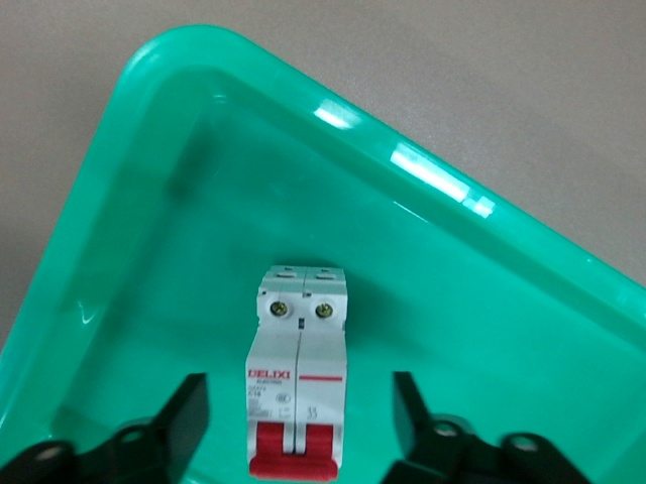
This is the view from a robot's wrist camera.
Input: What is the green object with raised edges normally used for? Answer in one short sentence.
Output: It is a tray used for holding or carrying items.
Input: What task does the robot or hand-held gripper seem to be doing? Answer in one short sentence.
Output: It seems to be about to pick up a circuit breaker from a green tray.
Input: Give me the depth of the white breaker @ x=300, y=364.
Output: 0.132 metres
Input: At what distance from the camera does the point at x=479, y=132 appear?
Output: 0.177 metres
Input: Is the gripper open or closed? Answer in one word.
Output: Open
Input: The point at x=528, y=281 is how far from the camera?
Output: 0.189 metres
